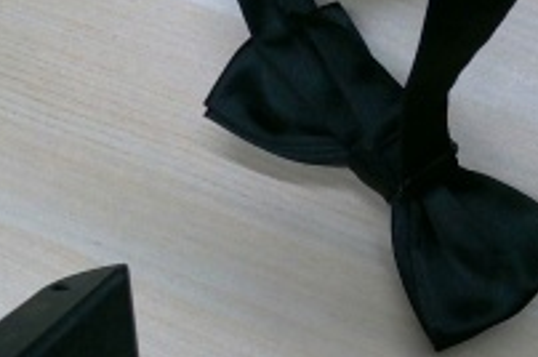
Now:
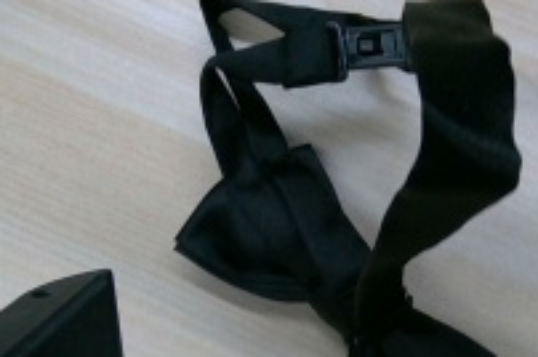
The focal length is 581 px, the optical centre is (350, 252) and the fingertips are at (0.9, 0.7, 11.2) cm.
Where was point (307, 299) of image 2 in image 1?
[346, 160]
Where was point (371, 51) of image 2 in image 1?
out of view
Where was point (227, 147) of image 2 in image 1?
[252, 1]
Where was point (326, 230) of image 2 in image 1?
[361, 80]
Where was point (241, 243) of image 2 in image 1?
[273, 106]
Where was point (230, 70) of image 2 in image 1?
out of view
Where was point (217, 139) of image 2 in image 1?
out of view
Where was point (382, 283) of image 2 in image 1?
[421, 126]
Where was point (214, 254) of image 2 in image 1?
[246, 116]
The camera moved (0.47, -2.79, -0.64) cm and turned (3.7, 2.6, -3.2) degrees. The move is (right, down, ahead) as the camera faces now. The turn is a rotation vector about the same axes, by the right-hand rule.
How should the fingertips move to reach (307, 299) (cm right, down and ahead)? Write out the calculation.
Match in image 1: (346, 160)
Lens distortion: small
With the camera's turn undone = (346, 160) rotated by (-3.7, -2.6, 3.2) degrees = (324, 197)
Parallax in y = 197 − 299 = -102 px
Pixels from centre = 197 − 252 = -55 px
Depth = (focal length × move down − pixels from centre × move ahead) / parallax = (581 × (-2.79) − (-55) × (-0.64)) / (-102) = (-1620.99 − 35.2) / (-102) = -1656.19 / (-102) = 16.2 cm
Right of the camera = (x − centre x) × depth / focal length = (307 − 350) × 16.2 / 581 = -1.2 cm
Down from the camera = (y − centre y) × depth / focal length = (299 − 252) × 16.2 / 581 = 1.3 cm
From the fingertips = (right, down, depth) − fingertips = (-1.2, 1.3, 16.2) − (0.9, 0.7, 11.2) = (-2.1, 0.6, 5.0) cm
Between the fingers? no
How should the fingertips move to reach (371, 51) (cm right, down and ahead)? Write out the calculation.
Match in image 1: out of view, so can't triangulate
Estimated depth ≈ 15.9 cm
Right of the camera = (x − centre x) × depth / focal length = (371 − 350) × 15.9 / 581 = 0.6 cm
Down from the camera = (y − centre y) × depth / focal length = (51 − 252) × 15.9 / 581 = -5.5 cm
From the fingertips = (right, down, depth) − fingertips = (0.6, -5.5, 15.9) − (0.9, 0.7, 11.2) = (-0.3, -6.2, 4.7) cm
Between the fingers? no
